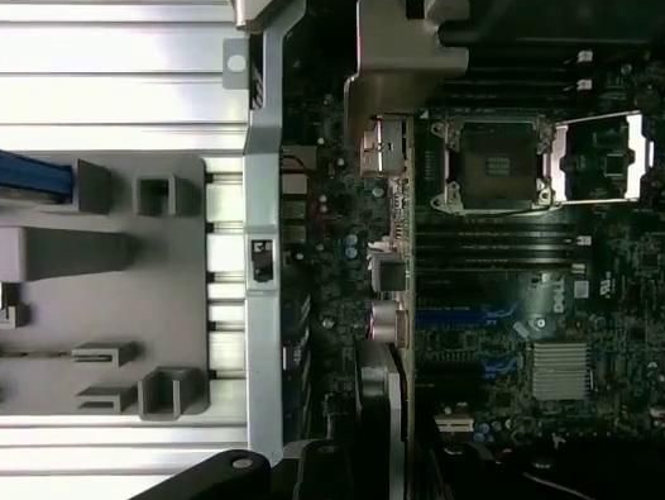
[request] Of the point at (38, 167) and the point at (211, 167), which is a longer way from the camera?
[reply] point at (211, 167)
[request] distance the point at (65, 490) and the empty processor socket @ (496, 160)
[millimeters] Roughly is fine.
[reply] 443
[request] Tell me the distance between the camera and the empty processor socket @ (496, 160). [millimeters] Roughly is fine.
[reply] 377
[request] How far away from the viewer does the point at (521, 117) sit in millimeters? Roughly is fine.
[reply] 377
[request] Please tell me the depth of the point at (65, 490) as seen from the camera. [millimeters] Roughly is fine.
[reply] 416
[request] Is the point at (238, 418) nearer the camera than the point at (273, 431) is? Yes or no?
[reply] No.
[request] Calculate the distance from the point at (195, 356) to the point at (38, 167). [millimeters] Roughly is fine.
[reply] 177
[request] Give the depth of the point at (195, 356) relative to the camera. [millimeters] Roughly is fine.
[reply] 404
